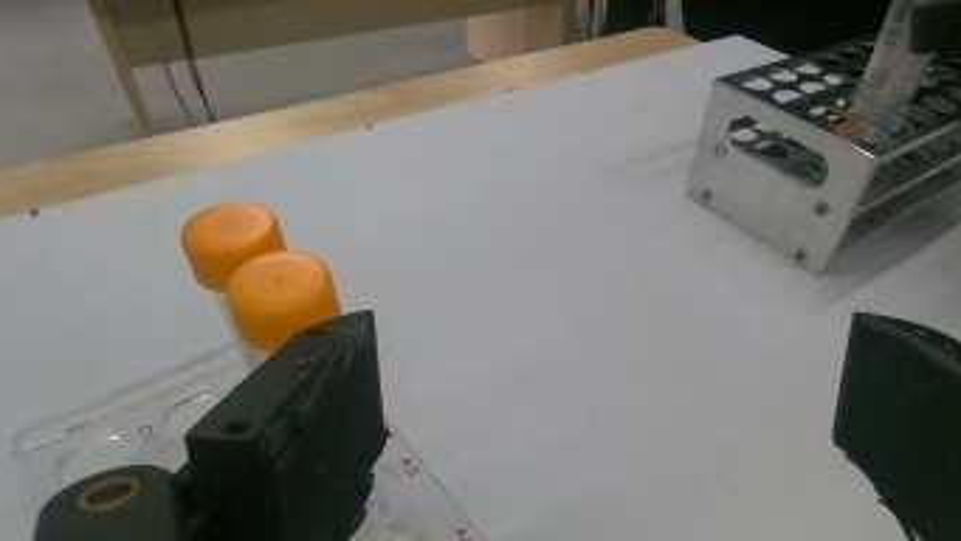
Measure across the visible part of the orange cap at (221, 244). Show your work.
Actual size ≈ 2.0 cm
Opposite edges: (190, 261), (273, 219)
Size in pixels = √((273 - 190)² + (261 - 219)²) = 93 px
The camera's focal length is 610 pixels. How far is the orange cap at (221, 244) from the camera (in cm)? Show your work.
Depth = focal length × actual size / size in pixels = 610 × 2.0 / 93 = 13.1 cm
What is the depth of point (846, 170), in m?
0.299
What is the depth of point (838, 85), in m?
0.343
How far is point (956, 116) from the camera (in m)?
0.326
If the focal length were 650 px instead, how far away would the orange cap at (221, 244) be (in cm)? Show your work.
Depth = focal length × actual size / size in pixels = 650 × 2.0 / 93 = 14.0 cm
